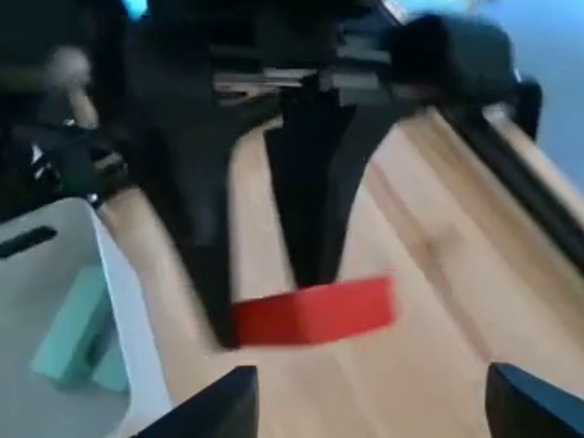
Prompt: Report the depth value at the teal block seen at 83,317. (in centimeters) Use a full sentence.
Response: Looking through the camera, the teal block seen at 83,317 is about 42.6cm away.

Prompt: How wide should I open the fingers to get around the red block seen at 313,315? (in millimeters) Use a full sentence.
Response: In reality, the red block seen at 313,315 is 14mm wide.

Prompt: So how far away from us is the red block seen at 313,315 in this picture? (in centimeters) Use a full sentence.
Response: The estimated depth of the red block seen at 313,315 from the camera is 14.0cm.

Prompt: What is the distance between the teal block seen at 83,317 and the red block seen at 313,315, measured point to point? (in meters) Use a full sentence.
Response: Measured in 3D, the distance from the teal block seen at 83,317 to the red block seen at 313,315 is 0.342m.

